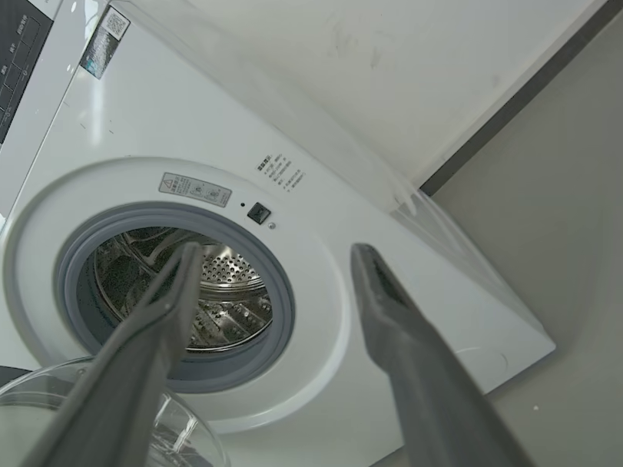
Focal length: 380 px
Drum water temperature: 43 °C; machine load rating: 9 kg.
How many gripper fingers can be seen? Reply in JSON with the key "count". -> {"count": 2}
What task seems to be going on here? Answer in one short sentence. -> The gripper seems to be working at the open front of a washing machine, perhaps to load, unload or close it.
In terms of distance to the camera, which is greater: the washing machine at (334, 267) or the point at (426, 108)? -> point at (426, 108)
how far is the washing machine at (334, 267) from the point at (426, 108) in real life
(Unit: cm) Digits only. -> 65.4
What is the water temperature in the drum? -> 43 °C
Pick the farther one: the point at (18, 94) or the point at (124, 352). -> point at (18, 94)
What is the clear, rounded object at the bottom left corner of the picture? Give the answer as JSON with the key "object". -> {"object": "open glass door"}
Are the camera and the point at (292, 407) separated by more than 100 centimeters? Reply YES or NO. -> NO
